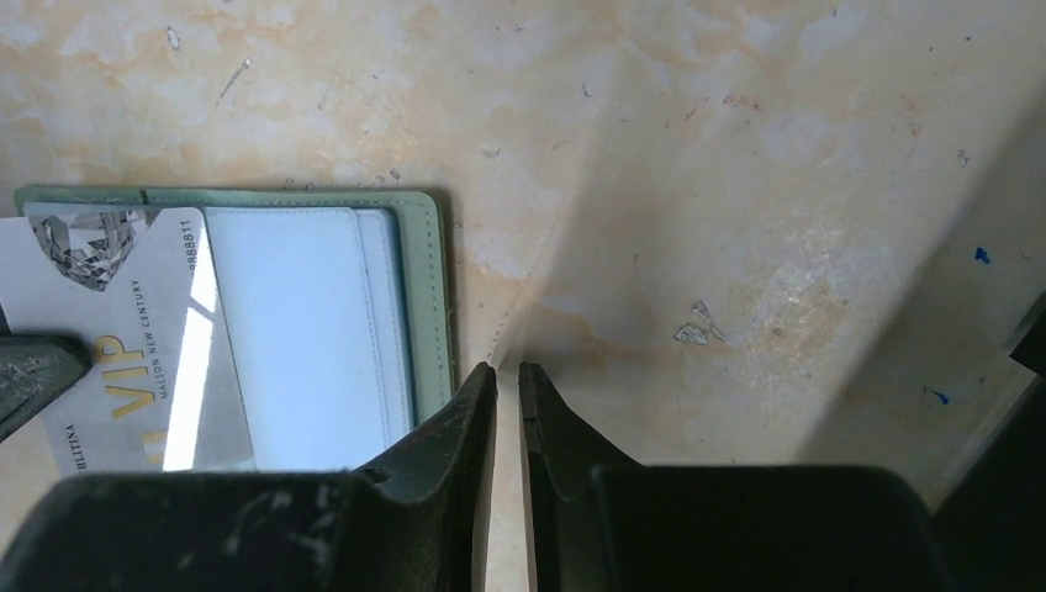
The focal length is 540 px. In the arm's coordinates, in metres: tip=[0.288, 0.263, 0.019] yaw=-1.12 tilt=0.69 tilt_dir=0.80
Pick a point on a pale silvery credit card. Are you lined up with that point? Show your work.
Pale silvery credit card: at (106, 271)
Spot straight below the gripper: (513, 367)
Offset right in the image ~ -0.119 m
Offset up in the image ~ 0.025 m
Image right, in the arm's axes = (cos(yaw), sin(yaw)) = (cos(-1.12), sin(-1.12)) = (0.436, -0.900)
Image up, in the arm's axes = (-sin(yaw), cos(yaw)) = (0.900, 0.436)
Move = offset right * image right + offset up * image up = -0.119 * (0.436, -0.900) + 0.025 * (0.900, 0.436) = (-0.029, 0.118) m
New position = tip + move = (0.288, 0.263) + (-0.029, 0.118) = (0.259, 0.381) m
Length of the move = sqrt((-0.029)**2 + 0.118**2) = 0.122 m
Lined up (within 0.02 m)? 0.122 >= 0.02, so no
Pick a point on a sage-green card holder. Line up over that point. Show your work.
Sage-green card holder: at (412, 204)
Spot straight below the gripper: (513, 367)
Offset right in the image ~ -0.028 m
Offset up in the image ~ 0.046 m
Image right, in the arm's axes = (cos(yaw), sin(yaw)) = (cos(-1.12), sin(-1.12)) = (0.436, -0.900)
Image up, in the arm's axes = (-sin(yaw), cos(yaw)) = (0.900, 0.436)
Move = offset right * image right + offset up * image up = -0.028 * (0.436, -0.900) + 0.046 * (0.900, 0.436) = (0.029, 0.045) m
New position = tip + move = (0.288, 0.263) + (0.029, 0.045) = (0.317, 0.308) m
Length of the move = sqrt(0.029**2 + 0.045**2) = 0.054 m
Lined up to begin with (within 0.02 m)? 0.054 >= 0.02, so no
